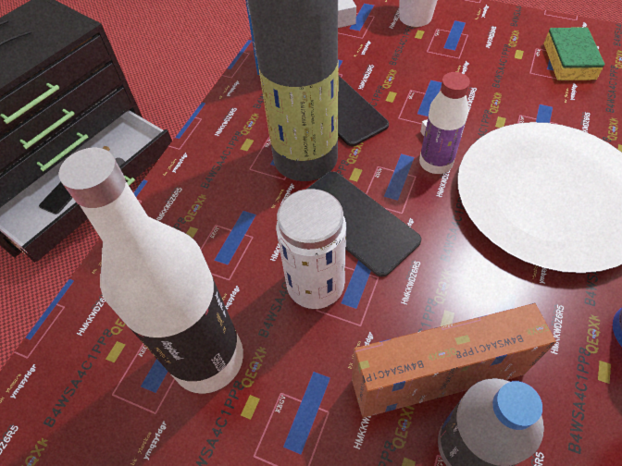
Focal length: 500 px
camera depth of the bottle located at (445, 124) (m) ... 0.575
the phone located at (369, 226) observed depth (m) ... 0.596
pixel (247, 109) or pixel (315, 293) in front ... pixel (315, 293)
